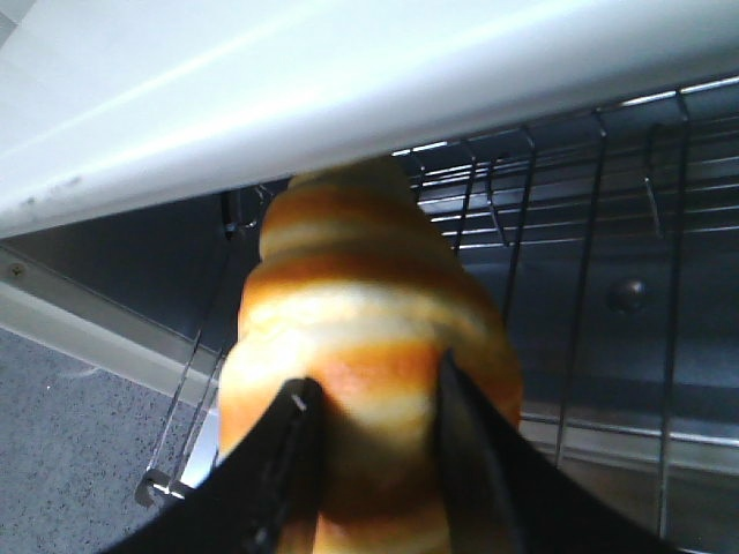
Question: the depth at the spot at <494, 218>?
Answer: Approximately 25.8 centimetres

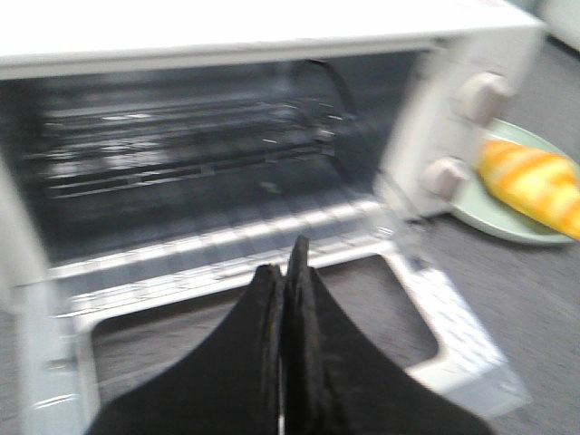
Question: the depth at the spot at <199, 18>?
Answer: Approximately 22.4 centimetres

